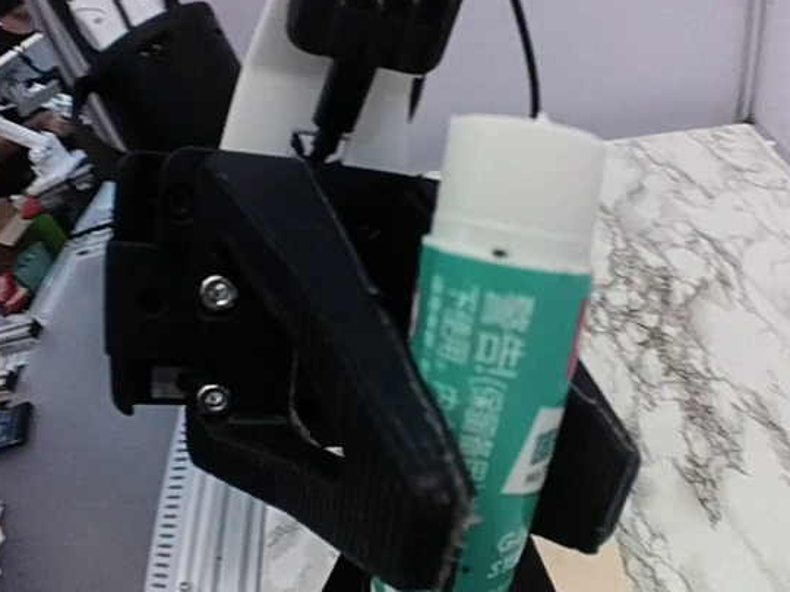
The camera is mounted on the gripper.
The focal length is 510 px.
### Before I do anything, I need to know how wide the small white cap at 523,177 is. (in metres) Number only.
0.016

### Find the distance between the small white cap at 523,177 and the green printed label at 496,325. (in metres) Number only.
0.014

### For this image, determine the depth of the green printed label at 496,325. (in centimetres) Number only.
4.8

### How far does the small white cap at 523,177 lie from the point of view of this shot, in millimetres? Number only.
46

